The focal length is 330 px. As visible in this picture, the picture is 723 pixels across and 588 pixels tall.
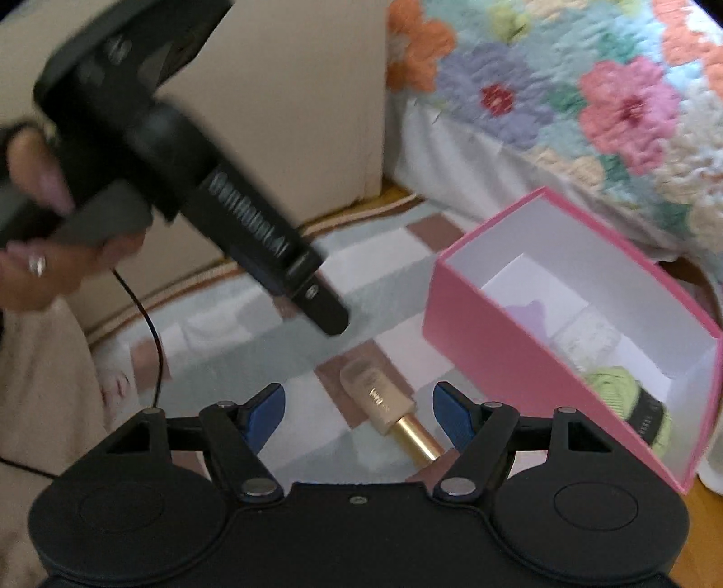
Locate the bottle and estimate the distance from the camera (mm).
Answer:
(389,407), 251 mm

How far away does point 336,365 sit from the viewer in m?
0.308

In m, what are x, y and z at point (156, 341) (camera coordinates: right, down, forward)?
(-0.218, 0.032, 0.317)

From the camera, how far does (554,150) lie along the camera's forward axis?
1.104 ft

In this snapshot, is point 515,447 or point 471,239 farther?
point 471,239

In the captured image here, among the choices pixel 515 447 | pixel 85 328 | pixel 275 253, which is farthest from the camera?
pixel 85 328

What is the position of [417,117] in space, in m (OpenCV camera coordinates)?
(0.083, -0.271, 0.409)

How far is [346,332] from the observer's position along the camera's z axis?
33.0cm

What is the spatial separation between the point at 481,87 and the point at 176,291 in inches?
17.92

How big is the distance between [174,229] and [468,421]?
0.356m

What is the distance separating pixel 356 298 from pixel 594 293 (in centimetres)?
28.4

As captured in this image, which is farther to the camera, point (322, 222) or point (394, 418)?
point (322, 222)

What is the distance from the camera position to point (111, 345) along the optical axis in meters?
0.315

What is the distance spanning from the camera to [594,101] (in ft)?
0.885

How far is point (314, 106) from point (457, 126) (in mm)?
196

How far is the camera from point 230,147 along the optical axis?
0.304 meters

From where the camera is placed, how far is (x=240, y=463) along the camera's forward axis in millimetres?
63

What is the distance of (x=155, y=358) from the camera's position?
0.307m

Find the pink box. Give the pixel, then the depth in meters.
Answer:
(506, 362), 0.240 meters
